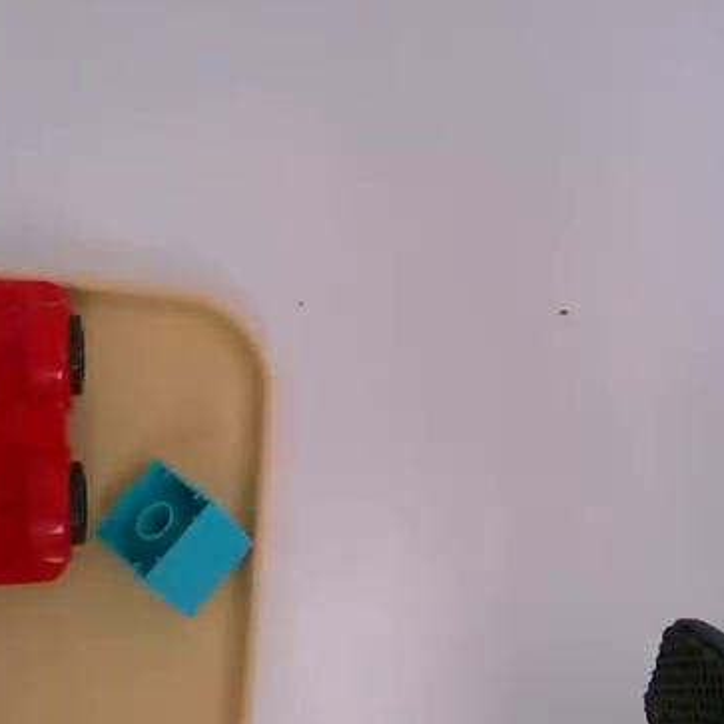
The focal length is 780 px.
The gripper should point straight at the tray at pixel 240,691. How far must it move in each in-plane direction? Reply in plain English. To face the tray at pixel 240,691 head-on, the hand should translate 0.013 m to the left and 0.136 m down.
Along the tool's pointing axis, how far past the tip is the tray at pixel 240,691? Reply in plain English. In the gripper's forward direction, the gap from the tips to the tray at pixel 240,691 measures 0.121 m.
